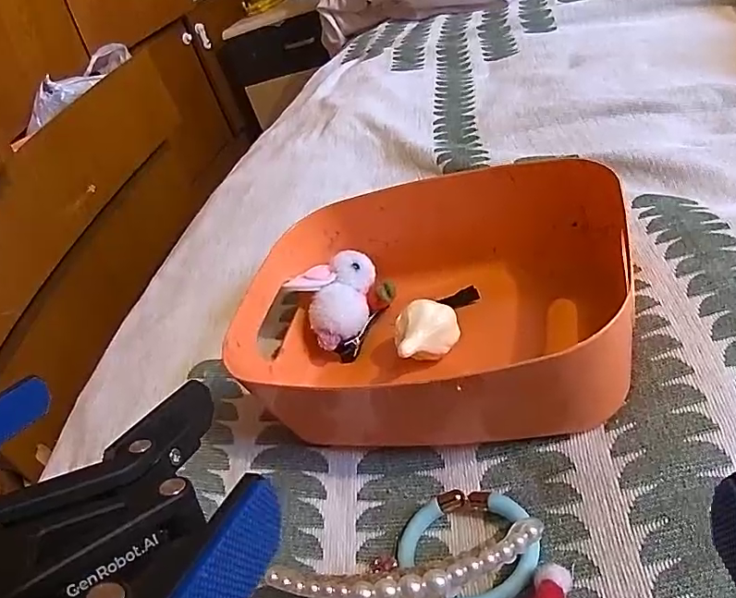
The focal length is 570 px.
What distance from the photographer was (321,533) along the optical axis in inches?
10.28

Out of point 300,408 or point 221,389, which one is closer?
point 300,408

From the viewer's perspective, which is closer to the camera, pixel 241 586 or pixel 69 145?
pixel 241 586

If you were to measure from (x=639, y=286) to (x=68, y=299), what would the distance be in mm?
1028

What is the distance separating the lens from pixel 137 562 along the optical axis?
117mm

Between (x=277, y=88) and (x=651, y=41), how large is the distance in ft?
4.215

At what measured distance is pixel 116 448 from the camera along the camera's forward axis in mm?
147

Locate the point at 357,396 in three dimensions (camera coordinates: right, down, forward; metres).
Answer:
(-0.005, 0.040, 0.234)

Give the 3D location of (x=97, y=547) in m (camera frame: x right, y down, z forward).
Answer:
(-0.064, 0.054, 0.111)

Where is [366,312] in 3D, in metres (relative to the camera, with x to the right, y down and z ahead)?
(-0.001, 0.008, 0.337)

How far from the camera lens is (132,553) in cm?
11.6

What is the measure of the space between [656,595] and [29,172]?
1.071m

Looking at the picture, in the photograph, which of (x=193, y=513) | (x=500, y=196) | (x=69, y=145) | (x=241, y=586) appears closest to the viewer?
(x=241, y=586)

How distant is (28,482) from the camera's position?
917 mm

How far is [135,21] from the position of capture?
4.303 ft

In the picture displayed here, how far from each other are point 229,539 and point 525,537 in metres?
0.137

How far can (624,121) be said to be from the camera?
429 millimetres

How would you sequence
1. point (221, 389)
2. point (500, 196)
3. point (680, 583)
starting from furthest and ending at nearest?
point (221, 389) → point (500, 196) → point (680, 583)

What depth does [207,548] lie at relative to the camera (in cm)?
8.9

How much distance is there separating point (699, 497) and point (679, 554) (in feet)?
0.081

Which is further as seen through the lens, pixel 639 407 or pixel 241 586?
pixel 639 407

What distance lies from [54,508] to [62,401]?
101.4cm

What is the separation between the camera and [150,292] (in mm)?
508
